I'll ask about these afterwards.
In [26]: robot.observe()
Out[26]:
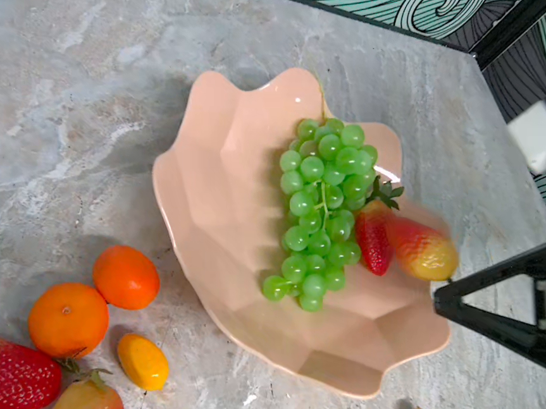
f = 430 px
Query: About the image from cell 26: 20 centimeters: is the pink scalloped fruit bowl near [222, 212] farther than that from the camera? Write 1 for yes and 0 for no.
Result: 1
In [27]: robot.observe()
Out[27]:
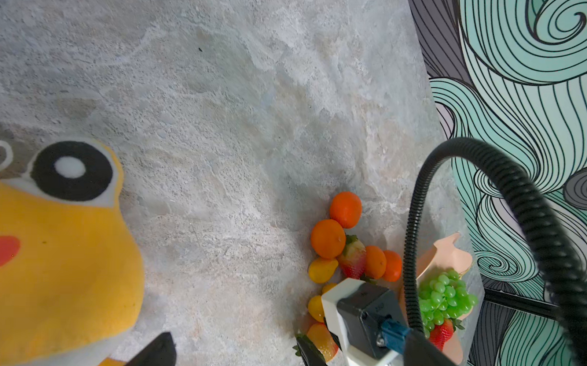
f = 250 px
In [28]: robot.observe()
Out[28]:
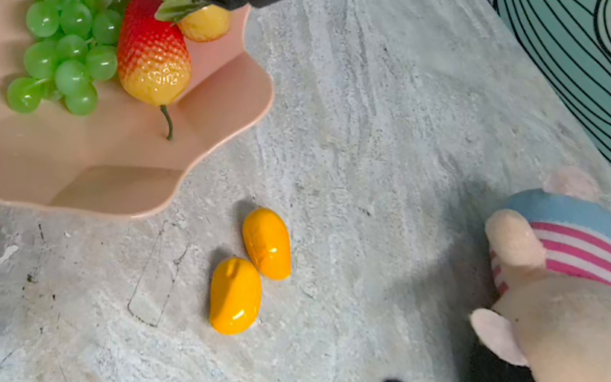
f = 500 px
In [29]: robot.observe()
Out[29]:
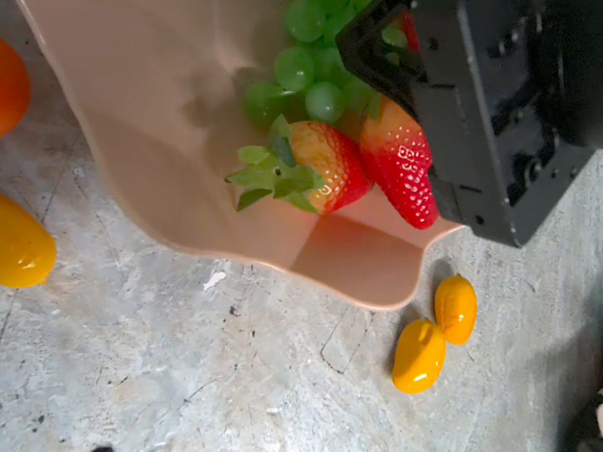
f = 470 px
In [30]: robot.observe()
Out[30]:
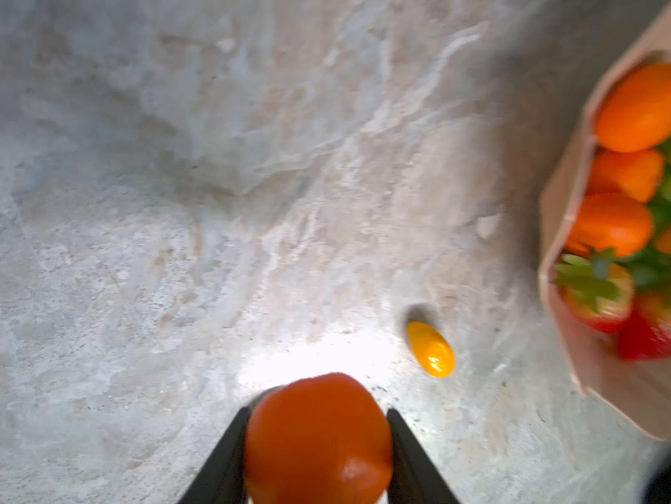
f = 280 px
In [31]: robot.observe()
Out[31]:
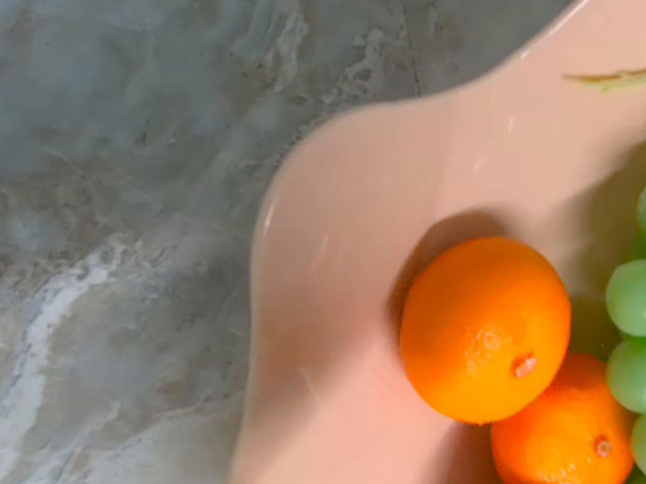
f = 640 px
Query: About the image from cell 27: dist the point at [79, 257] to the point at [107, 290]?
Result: 1.8 centimeters.
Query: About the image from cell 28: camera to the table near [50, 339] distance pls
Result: 22.9 centimeters.
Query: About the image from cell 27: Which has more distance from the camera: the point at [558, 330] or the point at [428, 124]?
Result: The point at [558, 330].
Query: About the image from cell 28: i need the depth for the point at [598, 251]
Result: 38.9 centimeters.
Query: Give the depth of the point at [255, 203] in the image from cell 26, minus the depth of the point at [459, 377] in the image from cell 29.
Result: 6.6 centimeters.
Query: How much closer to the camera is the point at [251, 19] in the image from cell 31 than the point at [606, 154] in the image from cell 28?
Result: 47.3 centimeters.
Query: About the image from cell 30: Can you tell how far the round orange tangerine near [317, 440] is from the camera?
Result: 6.8 centimeters.
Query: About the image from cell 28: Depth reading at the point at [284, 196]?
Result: 34.3 centimeters.
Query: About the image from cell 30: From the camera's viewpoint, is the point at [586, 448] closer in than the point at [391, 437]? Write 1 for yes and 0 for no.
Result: 0
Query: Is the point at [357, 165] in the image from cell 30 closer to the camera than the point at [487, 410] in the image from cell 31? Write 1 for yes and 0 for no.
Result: 0
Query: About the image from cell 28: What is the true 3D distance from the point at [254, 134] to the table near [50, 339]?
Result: 17.9 centimeters.
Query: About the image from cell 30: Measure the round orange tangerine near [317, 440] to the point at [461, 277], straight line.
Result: 17.0 centimeters.
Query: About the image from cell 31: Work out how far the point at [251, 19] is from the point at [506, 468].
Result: 13.4 centimeters.
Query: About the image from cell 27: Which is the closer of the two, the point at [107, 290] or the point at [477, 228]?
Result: The point at [107, 290].
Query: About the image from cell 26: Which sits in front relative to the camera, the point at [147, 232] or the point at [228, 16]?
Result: The point at [147, 232].
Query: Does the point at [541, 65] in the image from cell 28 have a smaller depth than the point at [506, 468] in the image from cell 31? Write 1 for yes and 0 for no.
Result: 0
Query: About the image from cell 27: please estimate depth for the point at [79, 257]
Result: 10.0 centimeters.
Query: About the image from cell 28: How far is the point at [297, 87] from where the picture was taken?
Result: 38.4 centimeters.
